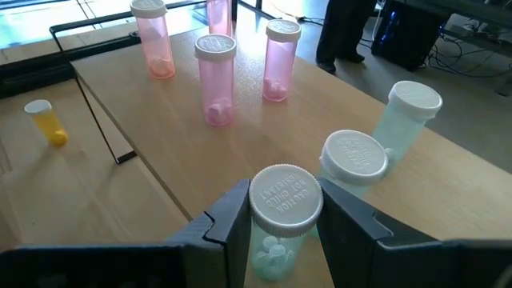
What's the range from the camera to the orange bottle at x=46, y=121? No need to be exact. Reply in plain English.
It's roughly 335 mm from the lens.

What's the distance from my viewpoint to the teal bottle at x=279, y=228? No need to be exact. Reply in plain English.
I'd say 82 mm.

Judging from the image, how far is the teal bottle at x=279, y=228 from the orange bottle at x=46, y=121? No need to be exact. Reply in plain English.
Somewhere around 387 mm.

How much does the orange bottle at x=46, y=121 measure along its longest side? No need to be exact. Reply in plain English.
Approximately 67 mm.

